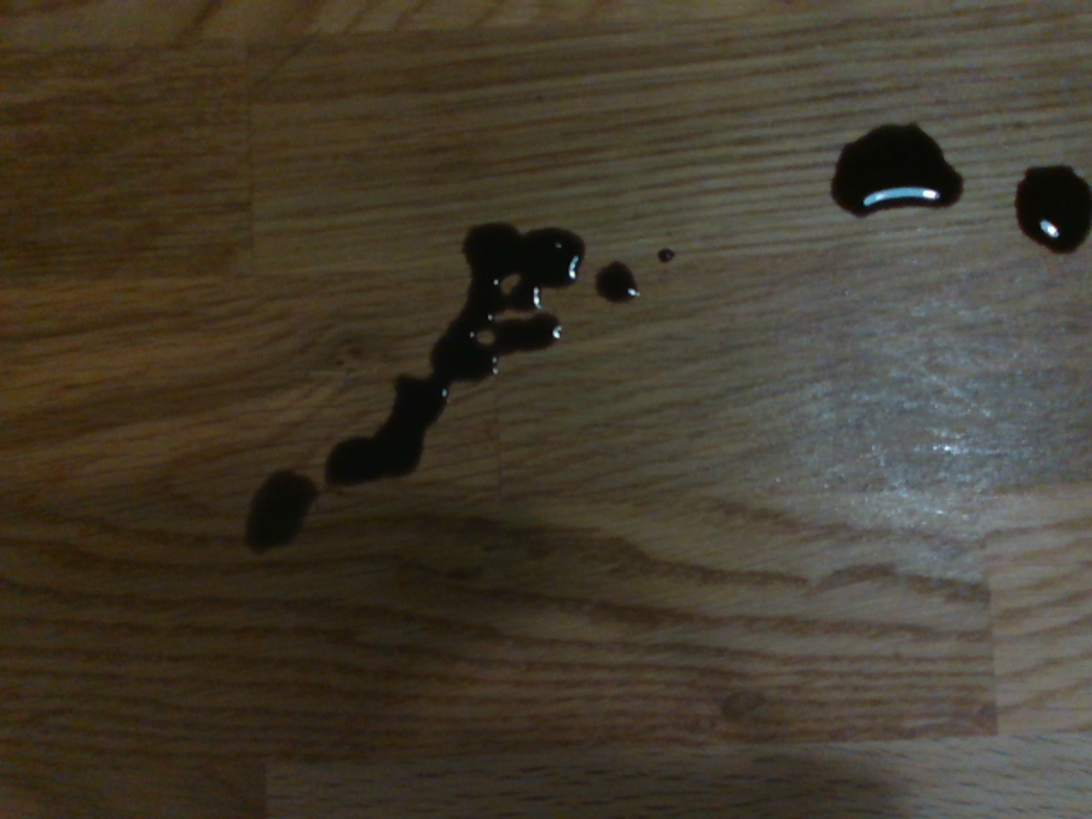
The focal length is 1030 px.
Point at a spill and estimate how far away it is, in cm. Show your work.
Position in the image: (896, 166)
Endpoints: (834, 175), (946, 162)
Apparent size = sqrt((946 - 834)**2 + (175 - 162)**2) = 113 px
Real size ~ 2.2 cm
Depth = focal length * real size / apparent size = 1030 * 2.2 / 113 = 20.1 cm
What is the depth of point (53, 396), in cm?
20.6
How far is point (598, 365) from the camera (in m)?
0.207
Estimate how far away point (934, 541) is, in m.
0.206
